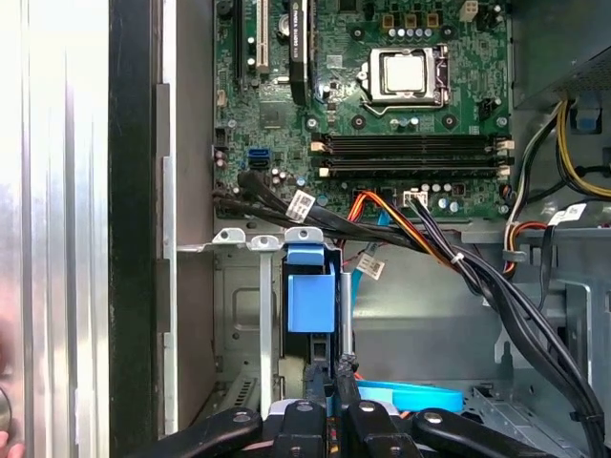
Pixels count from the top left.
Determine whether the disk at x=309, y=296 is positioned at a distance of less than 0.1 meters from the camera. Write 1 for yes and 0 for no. 0
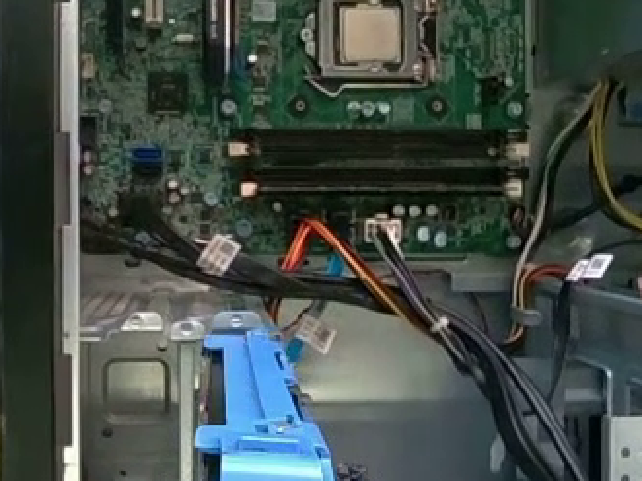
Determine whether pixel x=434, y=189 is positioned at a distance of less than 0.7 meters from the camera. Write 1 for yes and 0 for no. 1
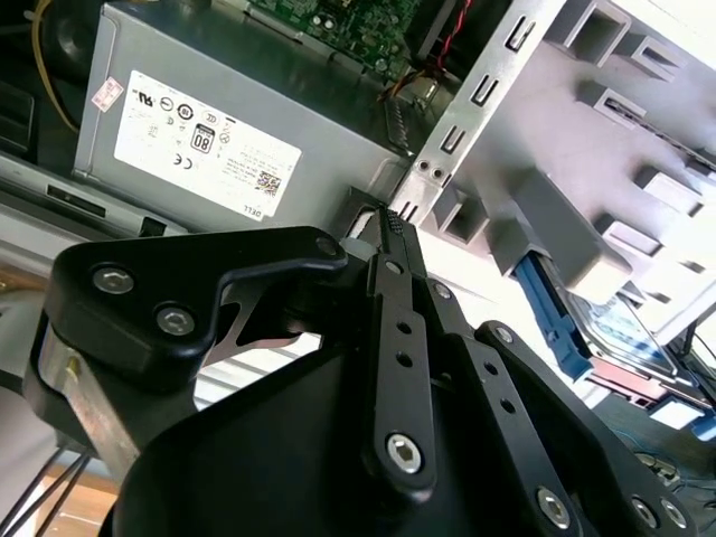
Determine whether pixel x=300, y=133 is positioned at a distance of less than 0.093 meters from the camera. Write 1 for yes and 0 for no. 0
